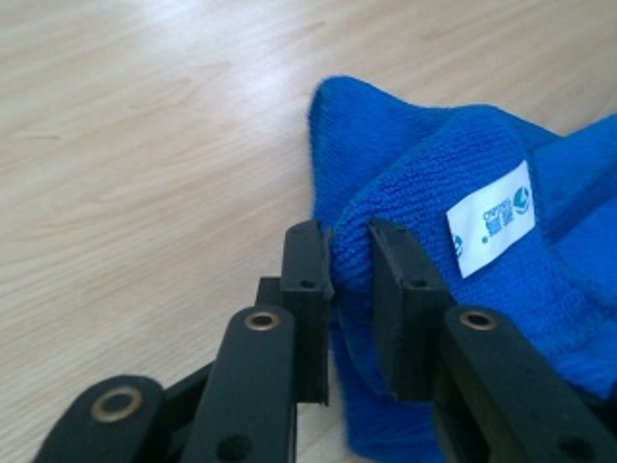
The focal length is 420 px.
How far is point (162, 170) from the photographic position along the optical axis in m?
0.191

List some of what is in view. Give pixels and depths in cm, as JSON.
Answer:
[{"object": "label", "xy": [490, 218], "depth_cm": 13.1}, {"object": "cloth", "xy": [606, 240], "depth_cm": 16.8}]

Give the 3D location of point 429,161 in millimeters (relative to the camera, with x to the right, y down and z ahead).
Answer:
(38, -22, 132)

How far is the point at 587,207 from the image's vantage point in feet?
0.566

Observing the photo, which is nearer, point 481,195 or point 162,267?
point 481,195

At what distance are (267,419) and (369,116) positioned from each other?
0.152 meters

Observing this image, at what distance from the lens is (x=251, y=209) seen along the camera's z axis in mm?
179

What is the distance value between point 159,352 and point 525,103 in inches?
8.48

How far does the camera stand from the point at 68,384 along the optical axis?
0.136 metres

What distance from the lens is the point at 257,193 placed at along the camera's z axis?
18.4 cm

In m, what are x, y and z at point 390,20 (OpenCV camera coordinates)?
(0.053, -0.136, 0.269)

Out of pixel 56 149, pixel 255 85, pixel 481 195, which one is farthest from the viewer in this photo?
pixel 255 85

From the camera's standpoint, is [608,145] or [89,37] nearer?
[608,145]

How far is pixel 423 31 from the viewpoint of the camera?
0.858 feet

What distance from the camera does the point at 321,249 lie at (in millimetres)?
98

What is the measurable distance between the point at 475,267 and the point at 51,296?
0.150m

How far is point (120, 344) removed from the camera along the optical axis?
144 mm
